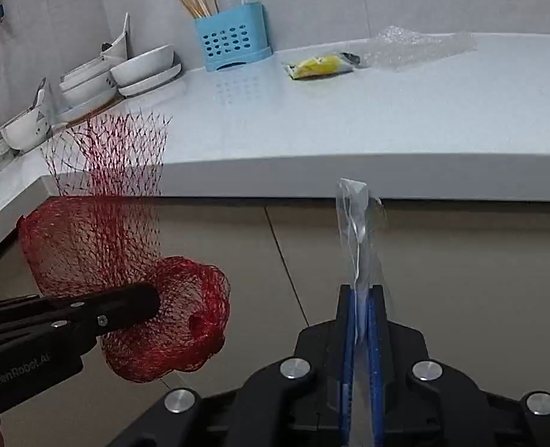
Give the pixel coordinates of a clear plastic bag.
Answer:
[358, 230]

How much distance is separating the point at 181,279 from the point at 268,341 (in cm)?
36.1

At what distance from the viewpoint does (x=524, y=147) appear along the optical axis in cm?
19.7

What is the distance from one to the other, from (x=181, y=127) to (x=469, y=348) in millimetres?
432

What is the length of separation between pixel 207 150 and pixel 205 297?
196 mm

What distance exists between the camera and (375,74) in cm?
42.1

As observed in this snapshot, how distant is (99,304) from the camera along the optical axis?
0.498 ft

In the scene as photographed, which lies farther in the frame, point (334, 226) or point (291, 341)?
point (291, 341)

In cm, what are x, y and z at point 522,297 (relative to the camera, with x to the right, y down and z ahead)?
(22.4, 7.2, 27.9)

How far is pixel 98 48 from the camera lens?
0.946 meters

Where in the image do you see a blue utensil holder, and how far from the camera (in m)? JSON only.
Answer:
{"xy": [230, 40], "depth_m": 0.735}

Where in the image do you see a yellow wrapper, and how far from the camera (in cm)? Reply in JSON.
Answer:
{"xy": [319, 67], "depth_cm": 44.7}

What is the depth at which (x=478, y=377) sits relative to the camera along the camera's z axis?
379 mm

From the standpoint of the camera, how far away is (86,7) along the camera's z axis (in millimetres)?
865

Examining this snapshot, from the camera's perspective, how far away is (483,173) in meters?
0.213

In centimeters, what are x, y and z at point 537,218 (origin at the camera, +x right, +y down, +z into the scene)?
(19.9, -0.2, 22.9)

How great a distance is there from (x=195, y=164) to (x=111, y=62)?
0.799m

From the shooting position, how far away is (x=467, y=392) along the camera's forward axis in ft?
0.210

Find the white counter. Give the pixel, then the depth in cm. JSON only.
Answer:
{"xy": [474, 117], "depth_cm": 25.0}

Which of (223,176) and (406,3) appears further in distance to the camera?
(406,3)
